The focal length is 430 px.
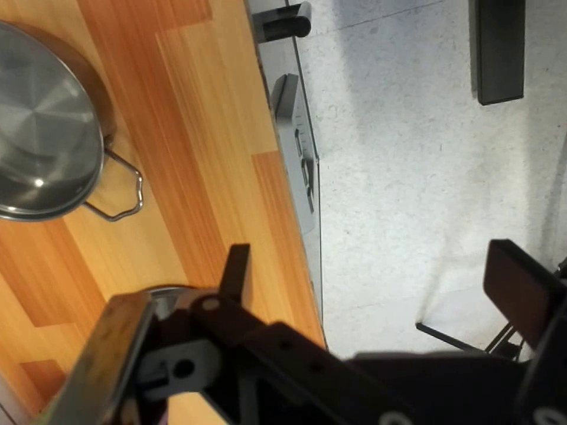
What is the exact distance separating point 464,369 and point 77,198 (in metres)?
0.214

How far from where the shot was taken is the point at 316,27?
0.801 m

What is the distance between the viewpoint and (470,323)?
3.575ft

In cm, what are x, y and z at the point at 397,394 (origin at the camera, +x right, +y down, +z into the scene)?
(2.0, 3.1, 7.3)

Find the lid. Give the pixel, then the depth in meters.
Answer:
[166,300], 0.278 meters

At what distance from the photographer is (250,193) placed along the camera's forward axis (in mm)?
244

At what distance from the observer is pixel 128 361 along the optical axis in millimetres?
92

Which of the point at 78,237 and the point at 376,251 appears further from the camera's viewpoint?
the point at 376,251

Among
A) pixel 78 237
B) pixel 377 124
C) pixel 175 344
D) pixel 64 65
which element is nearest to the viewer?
pixel 175 344

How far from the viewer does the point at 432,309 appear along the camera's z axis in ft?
3.548

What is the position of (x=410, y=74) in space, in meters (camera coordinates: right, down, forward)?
(0.243, -0.264, 0.821)

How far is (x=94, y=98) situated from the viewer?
217 millimetres

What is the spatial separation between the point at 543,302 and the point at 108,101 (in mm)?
212

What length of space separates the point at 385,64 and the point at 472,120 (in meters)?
0.208

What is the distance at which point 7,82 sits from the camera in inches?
8.83

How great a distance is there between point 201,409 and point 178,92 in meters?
0.242

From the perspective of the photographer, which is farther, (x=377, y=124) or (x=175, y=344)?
(x=377, y=124)

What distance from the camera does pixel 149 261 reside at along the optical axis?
0.896 feet
